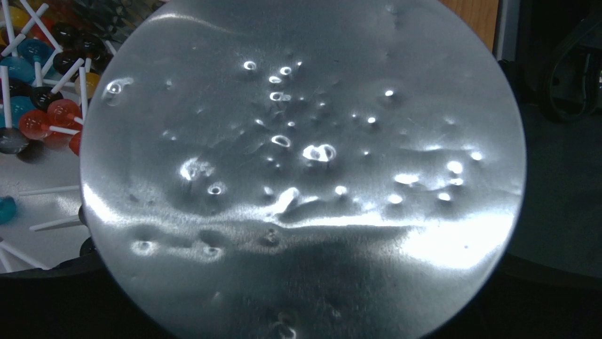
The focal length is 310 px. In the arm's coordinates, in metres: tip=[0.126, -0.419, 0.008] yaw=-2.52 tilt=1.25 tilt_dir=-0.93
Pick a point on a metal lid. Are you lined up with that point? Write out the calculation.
Metal lid: at (304, 142)
Going straight down, the gripper lands at: (303, 211)
Gap right in the image ≈ 0.004 m
Gap up in the image ≈ -0.010 m, ignoring height (the point only appears above the landing spot because of the viewpoint)
Image right, in the arm's axes = (cos(yaw), sin(yaw)) = (cos(-2.52), sin(-2.52)) = (-0.813, -0.582)
Image up, in the arm's axes = (-sin(yaw), cos(yaw)) = (0.582, -0.813)
Move = gap right · image right + gap up · image up = 0.004 · (-0.813, -0.582) + (-0.010) · (0.582, -0.813) = (-0.009, 0.006) m
Target = tip + move = (0.126, -0.419) + (-0.009, 0.006) = (0.117, -0.413) m
Length of the move = √((-0.009)² + 0.006²) = 0.011 m
Lined up (within 0.02 m)? 0.011 < 0.02, so yes
